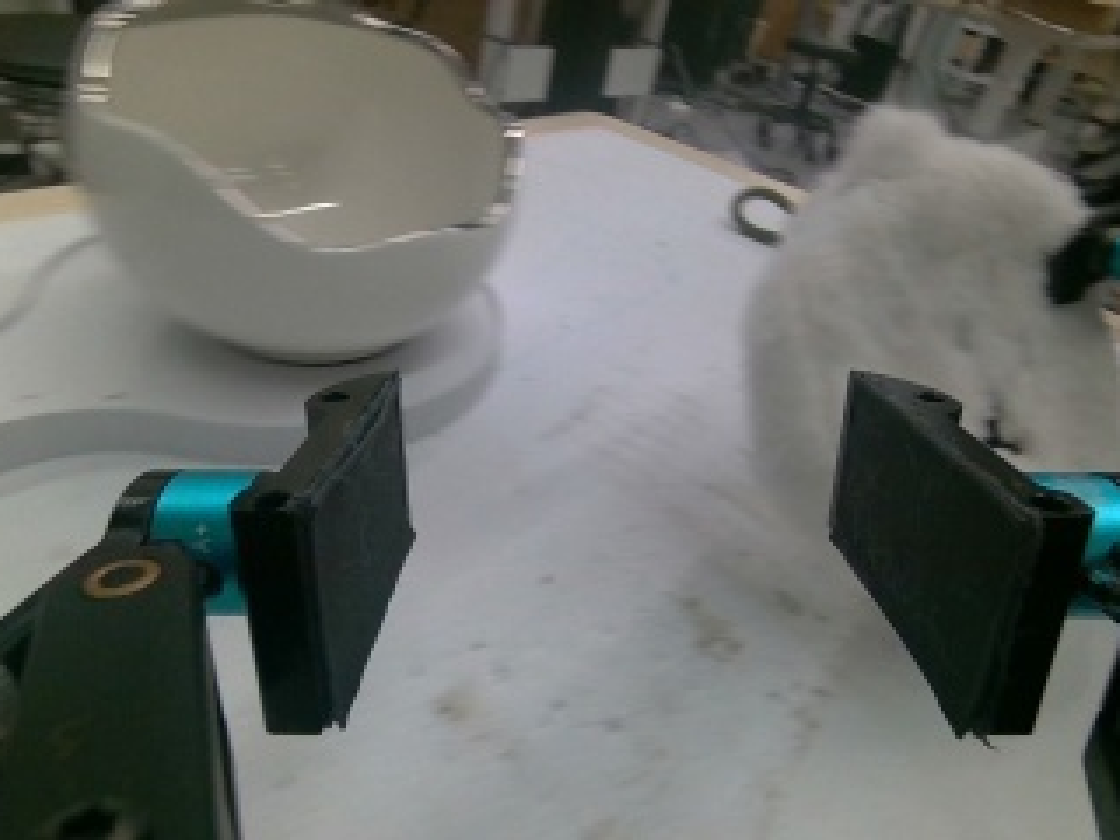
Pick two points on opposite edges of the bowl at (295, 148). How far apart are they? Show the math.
True span ≈ 12.6 cm
Edge pixels: (82, 182), (516, 182)
Apparent span = 516 − 82 = 434 px
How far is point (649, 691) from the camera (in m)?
0.19
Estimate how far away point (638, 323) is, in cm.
35.4
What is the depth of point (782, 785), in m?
0.18
